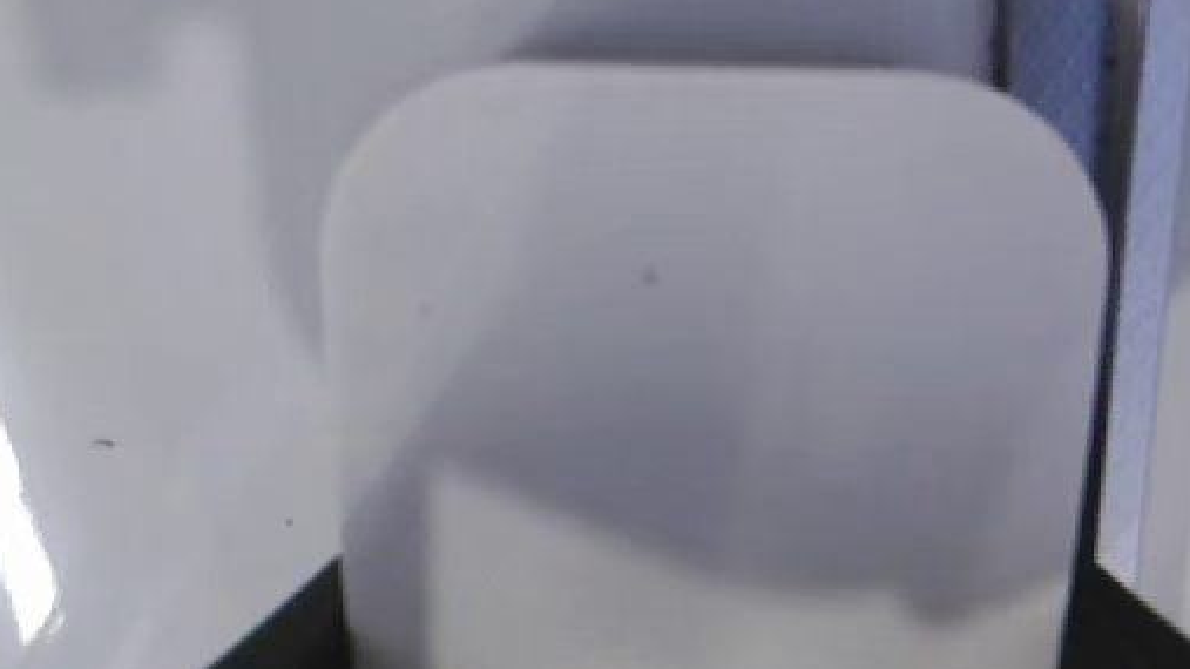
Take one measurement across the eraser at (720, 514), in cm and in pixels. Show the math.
Real span: about 6.1 cm
Edges: (348, 514), (1078, 514)
Apparent span = 1078 - 348 = 730 px
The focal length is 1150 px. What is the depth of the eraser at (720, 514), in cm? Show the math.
Distance = focal length * real span / apparent span = 1150 * 6.1 / 730 = 9.6 cm
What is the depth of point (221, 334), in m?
0.121
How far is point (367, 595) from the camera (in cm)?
9.8
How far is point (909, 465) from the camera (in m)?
0.096
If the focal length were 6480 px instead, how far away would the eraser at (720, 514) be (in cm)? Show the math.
Distance = focal length * real span / apparent span = 6480 * 6.1 / 730 = 54.1 cm
